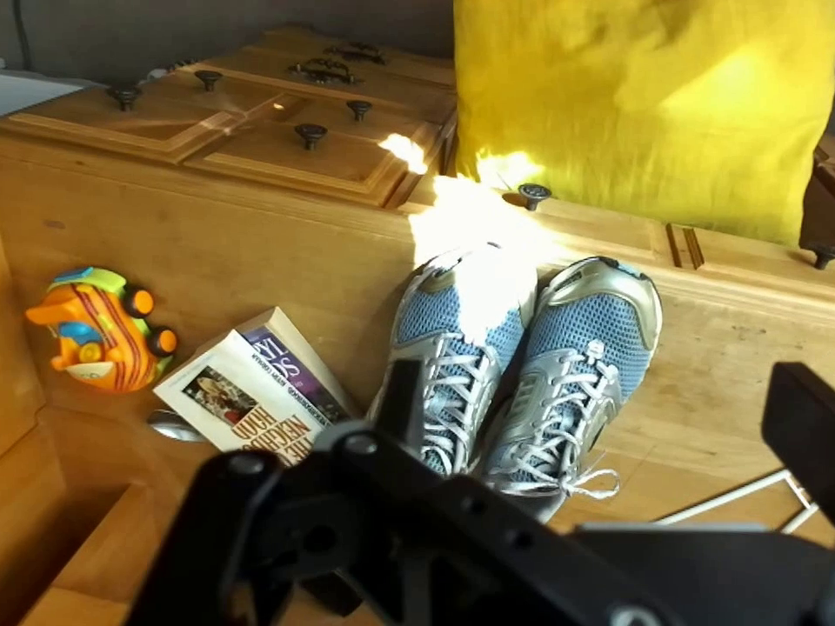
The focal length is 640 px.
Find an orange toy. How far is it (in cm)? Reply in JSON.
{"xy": [105, 335], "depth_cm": 55.9}
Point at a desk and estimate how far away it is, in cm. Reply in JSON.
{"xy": [720, 382], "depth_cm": 55.0}
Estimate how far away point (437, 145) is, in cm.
74.9
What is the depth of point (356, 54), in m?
1.033
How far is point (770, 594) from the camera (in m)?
0.083
